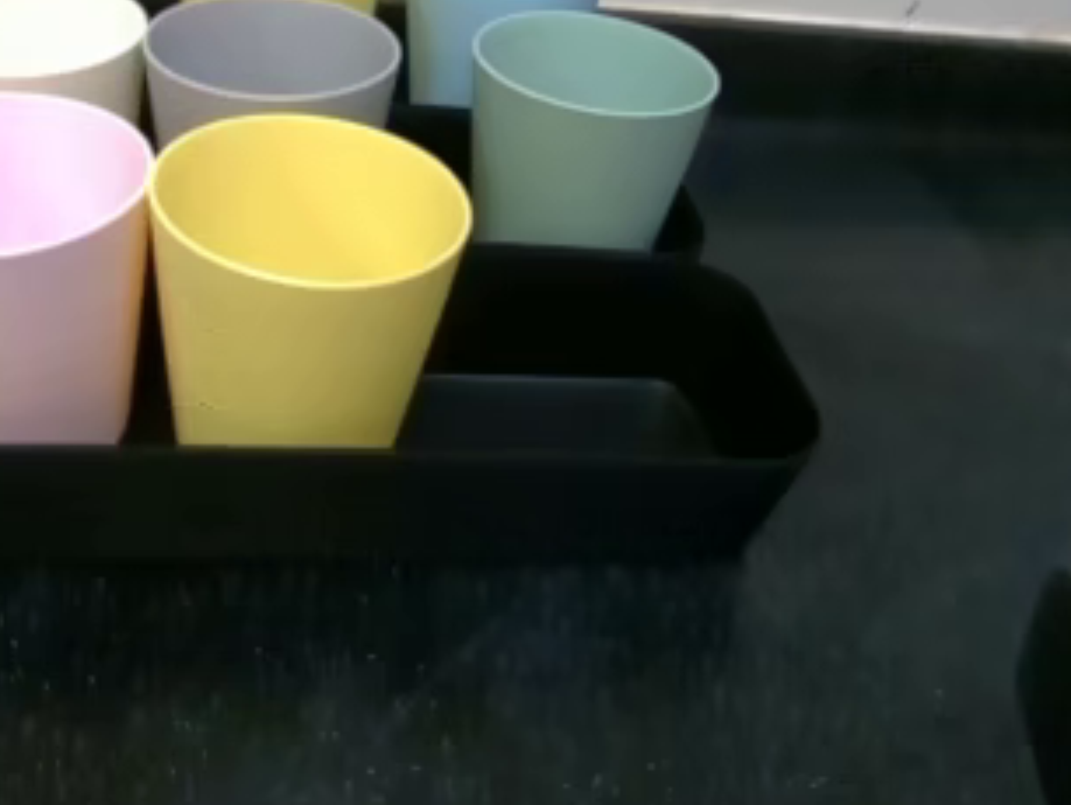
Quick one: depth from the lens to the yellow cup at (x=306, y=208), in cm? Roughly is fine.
31 cm
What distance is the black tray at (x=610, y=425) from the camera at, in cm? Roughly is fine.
35 cm
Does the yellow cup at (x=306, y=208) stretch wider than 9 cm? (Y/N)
N
